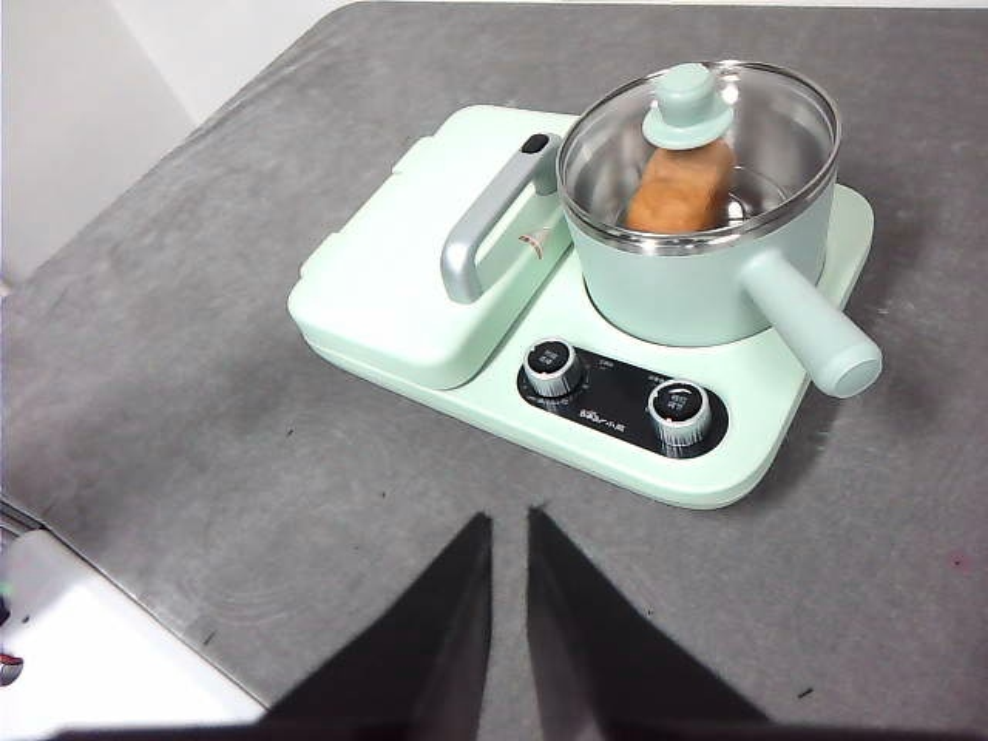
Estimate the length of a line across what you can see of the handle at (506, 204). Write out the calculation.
Physical size ≈ 13.1 cm
Edges: (446, 290), (555, 136)
Apparent size = sqrt((555 - 446)^2 + (290 - 136)^2) = 189 px
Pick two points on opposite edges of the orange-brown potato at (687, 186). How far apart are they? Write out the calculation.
Physical size ≈ 5.1 cm
Edges: (639, 186), (729, 186)
Apparent size = 729 - 639 = 90 px
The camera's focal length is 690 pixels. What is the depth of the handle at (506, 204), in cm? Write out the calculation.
Depth = focal length * physical size / apparent size = 690 * 13.1 / 189 = 47.8 cm
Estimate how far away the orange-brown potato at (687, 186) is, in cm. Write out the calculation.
Depth = focal length * physical size / apparent size = 690 * 5.1 / 90 = 39.1 cm
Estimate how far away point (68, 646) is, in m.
0.485
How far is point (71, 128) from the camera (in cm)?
139.6
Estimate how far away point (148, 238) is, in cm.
78.0
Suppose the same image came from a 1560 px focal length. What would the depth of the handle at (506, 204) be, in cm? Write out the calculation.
Depth = focal length * physical size / apparent size = 1560 * 13.1 / 189 = 108.1 cm
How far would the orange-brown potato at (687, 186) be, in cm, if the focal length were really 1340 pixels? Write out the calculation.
Depth = focal length * physical size / apparent size = 1340 * 5.1 / 90 = 75.9 cm
